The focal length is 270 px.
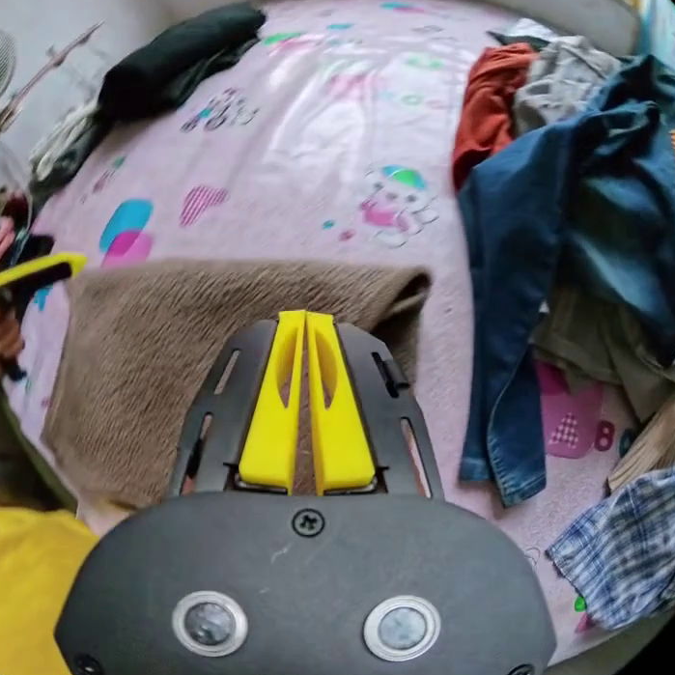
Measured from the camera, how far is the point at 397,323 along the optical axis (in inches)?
11.46

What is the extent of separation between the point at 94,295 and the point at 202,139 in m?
0.399

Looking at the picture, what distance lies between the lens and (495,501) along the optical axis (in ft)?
0.877

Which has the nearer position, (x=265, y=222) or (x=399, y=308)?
(x=399, y=308)

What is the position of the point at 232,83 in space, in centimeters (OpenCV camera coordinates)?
(-25.9, -67.2, 48.4)

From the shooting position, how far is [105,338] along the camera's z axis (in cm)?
28.6

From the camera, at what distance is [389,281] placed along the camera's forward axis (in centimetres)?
24.9

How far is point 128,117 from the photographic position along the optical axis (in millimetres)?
507

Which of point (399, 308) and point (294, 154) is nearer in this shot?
point (399, 308)

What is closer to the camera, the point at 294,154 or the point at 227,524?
the point at 227,524

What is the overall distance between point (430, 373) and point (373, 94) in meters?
0.536

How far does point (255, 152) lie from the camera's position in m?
0.403

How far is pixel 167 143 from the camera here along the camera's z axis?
456 mm

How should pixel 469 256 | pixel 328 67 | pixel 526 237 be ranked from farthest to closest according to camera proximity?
pixel 328 67 → pixel 469 256 → pixel 526 237

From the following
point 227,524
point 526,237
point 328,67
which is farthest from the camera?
point 328,67

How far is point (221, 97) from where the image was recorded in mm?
472

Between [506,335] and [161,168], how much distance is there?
2.253ft

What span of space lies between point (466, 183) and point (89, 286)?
23.75 inches

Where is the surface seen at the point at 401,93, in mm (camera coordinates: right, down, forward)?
(149, -486, 407)

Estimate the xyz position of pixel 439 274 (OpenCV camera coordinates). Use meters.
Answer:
(0.131, -0.076, 0.327)

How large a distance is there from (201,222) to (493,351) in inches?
17.89

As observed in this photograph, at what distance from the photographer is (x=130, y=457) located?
0.262 m

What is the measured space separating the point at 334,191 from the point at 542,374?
375mm
